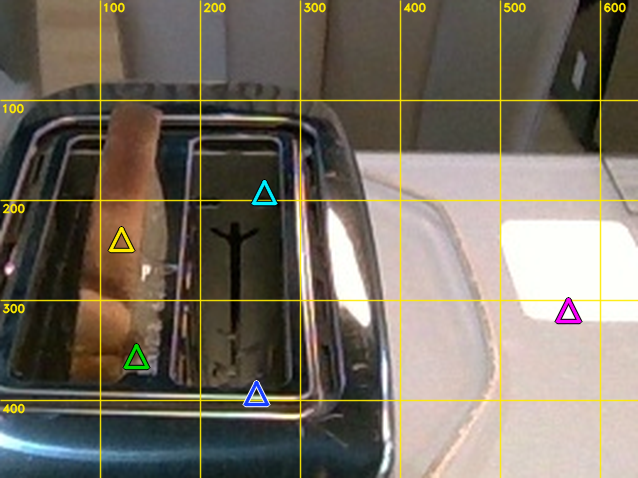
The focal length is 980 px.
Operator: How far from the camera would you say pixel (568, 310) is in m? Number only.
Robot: 0.636
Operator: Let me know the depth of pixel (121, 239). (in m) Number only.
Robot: 0.325
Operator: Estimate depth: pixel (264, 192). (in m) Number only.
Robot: 0.429
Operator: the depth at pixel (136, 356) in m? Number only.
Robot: 0.322
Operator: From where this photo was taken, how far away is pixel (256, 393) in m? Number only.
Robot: 0.309
